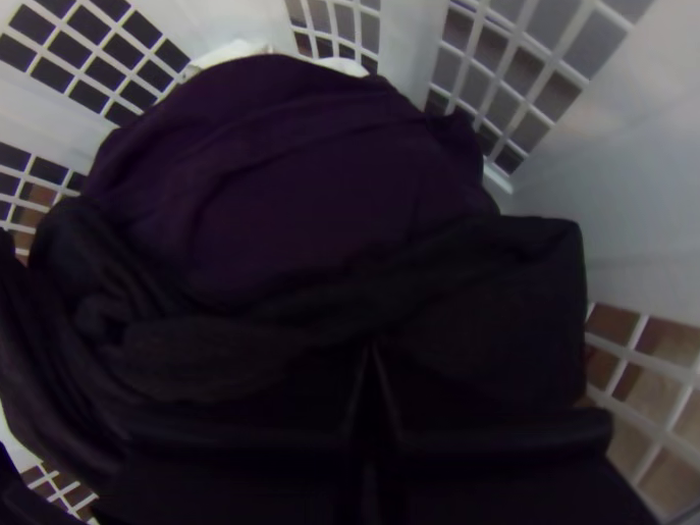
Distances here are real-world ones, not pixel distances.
<question>What's the length of the vector from the point at 532,227 to the point at 432,55?</question>
<answer>13.0 cm.</answer>
<question>What depth would a depth sensor at the camera report for the point at 418,86?</question>
<answer>21.9 cm.</answer>
<question>The point at 175,217 vs the point at 432,55: is the first one farther from the camera? Yes or no?</question>
<answer>No.</answer>
<question>depth from camera for the point at 510,60</question>
<answer>14.4 cm.</answer>
<question>Could you work out the distance between the point at 557,92 and the point at 510,60?</question>
<answer>2.9 cm.</answer>
